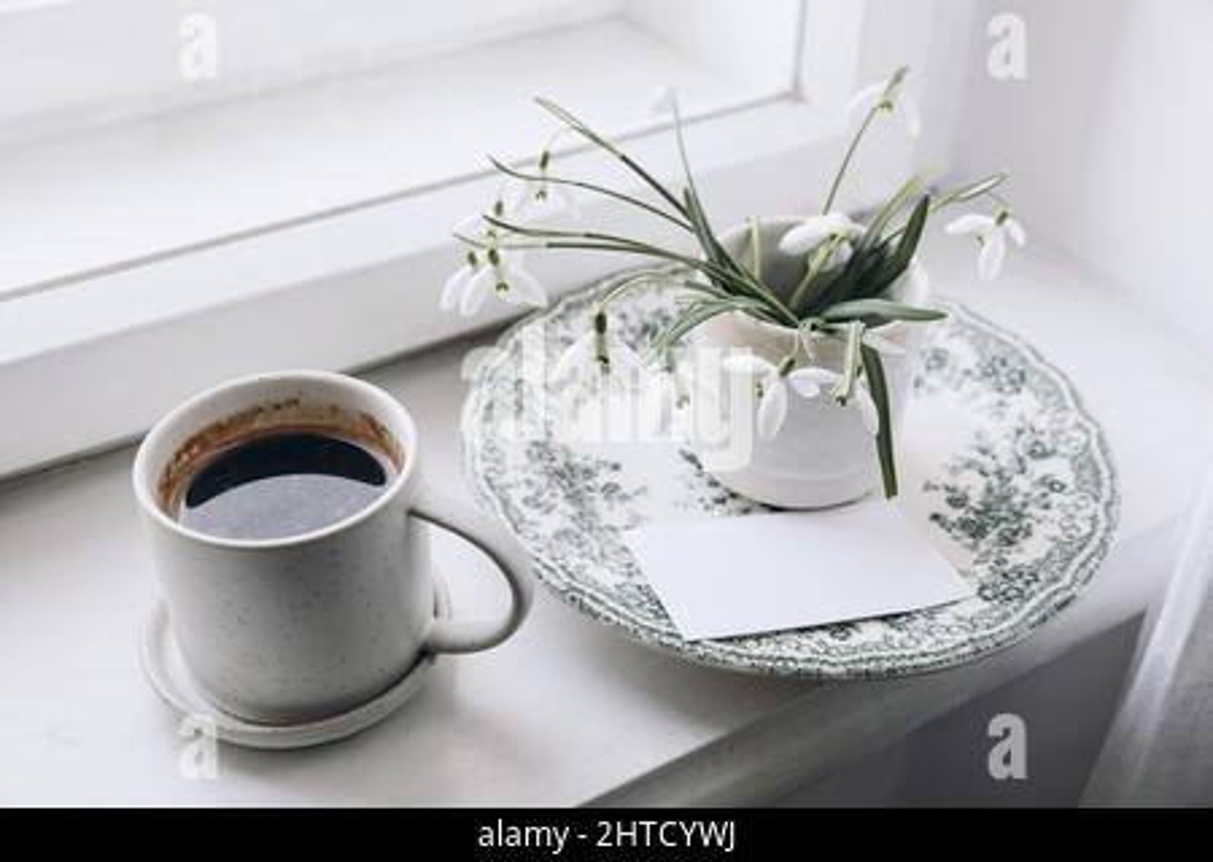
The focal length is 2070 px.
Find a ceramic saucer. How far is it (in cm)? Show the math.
Pixel: (257, 734)
Endpoints: (152, 685), (411, 696)
Size in pixels = √((411 − 152)² + (696 − 685)²) = 259 px
Actual size ≈ 8.6 cm
Distance = focal length × actual size ÷ size in pixels = 2070 × 8.6 ÷ 259 = 68.7 cm
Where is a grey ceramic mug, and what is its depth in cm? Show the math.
Pixel: (316, 577)
Endpoints: (152, 429), (473, 650)
Size in pixels = √((473 − 152)² + (650 − 429)²) = 390 px
Actual size ≈ 12.3 cm
Distance = focal length × actual size ÷ size in pixels = 2070 × 12.3 ÷ 390 = 65.3 cm
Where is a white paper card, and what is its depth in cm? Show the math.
Pixel: (791, 569)
Endpoints: (645, 572), (950, 567)
Size in pixels = √((950 − 645)² + (572 − 567)²) = 305 px
Actual size ≈ 10.6 cm
Distance = focal length × actual size ÷ size in pixels = 2070 × 10.6 ÷ 305 = 71.9 cm
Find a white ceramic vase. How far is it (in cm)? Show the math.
Pixel: (810, 424)
Endpoints: (796, 219), (807, 507)
Size in pixels = √((807 − 796)² + (507 − 219)²) = 288 px
Actual size ≈ 10.2 cm
Distance = focal length × actual size ÷ size in pixels = 2070 × 10.2 ÷ 288 = 73.3 cm
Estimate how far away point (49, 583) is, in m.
0.736
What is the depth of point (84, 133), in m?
0.770
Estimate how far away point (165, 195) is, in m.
0.787
